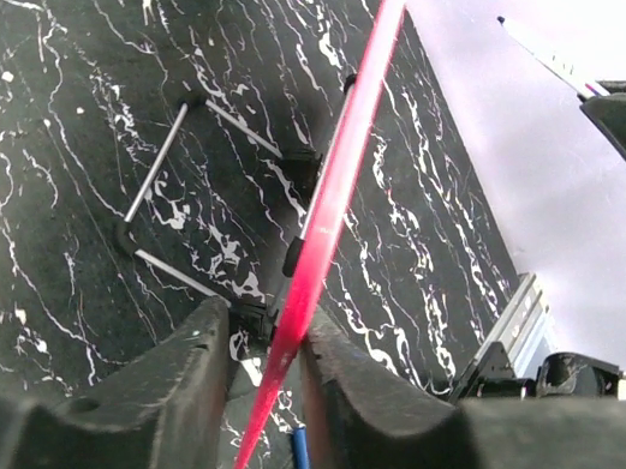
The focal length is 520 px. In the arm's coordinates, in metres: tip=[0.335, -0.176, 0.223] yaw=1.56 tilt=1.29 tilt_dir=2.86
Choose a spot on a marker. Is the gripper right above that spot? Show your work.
Marker: pixel (586, 86)
Spot straight below the gripper: (17, 358)
Offset right in the picture ≈ 0.231 m
Offset up in the picture ≈ 0.163 m
Picture right, in the arm's axes = (cos(yaw), sin(yaw)) = (cos(1.56), sin(1.56)) = (0.011, 1.000)
Picture up, in the arm's axes = (-sin(yaw), cos(yaw)) = (-1.000, 0.011)
Move = offset right × picture right + offset up × picture up = 0.231 × (0.011, 1.000) + 0.163 × (-1.000, 0.011) = (-0.160, 0.233) m
Target = tip + move = (0.335, -0.176) + (-0.160, 0.233) = (0.175, 0.057) m
Distance to move = √((-0.160)² + 0.233²) = 0.283 m
Lined up (within 0.02 m)? 0.283 ≥ 0.02, so no
